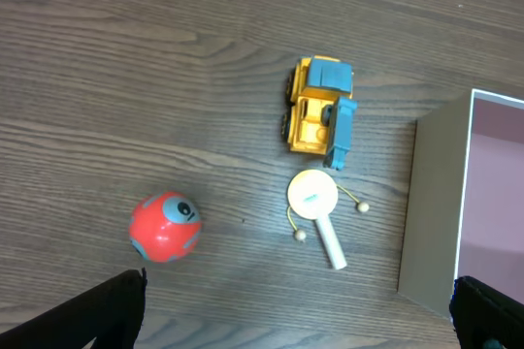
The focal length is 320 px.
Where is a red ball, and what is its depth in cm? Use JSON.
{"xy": [165, 228], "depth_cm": 24.8}
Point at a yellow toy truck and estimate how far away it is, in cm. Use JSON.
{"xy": [320, 112], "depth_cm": 27.9}
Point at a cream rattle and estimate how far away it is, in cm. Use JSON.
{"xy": [315, 207], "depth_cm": 31.6}
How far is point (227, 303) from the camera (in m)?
0.303
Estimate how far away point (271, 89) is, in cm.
33.6
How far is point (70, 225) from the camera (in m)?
0.290
